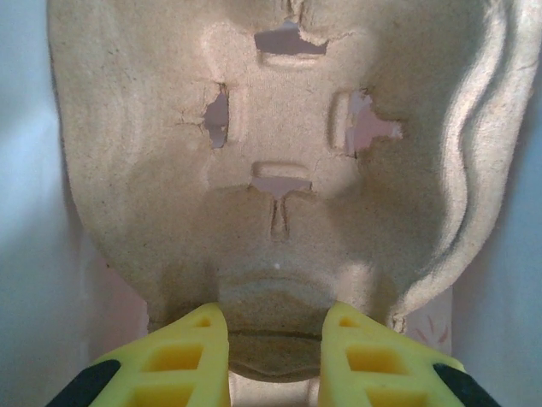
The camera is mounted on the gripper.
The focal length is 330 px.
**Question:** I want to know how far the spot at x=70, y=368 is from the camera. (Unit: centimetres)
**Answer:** around 8.7 centimetres

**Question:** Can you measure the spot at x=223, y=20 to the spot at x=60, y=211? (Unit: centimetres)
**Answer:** around 6.1 centimetres

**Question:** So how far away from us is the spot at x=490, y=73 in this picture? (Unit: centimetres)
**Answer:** around 7.1 centimetres

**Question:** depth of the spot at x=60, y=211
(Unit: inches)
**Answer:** around 3.1 inches

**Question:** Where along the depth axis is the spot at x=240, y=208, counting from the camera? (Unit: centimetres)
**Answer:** around 10.1 centimetres

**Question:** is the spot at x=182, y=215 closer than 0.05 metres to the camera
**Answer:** no

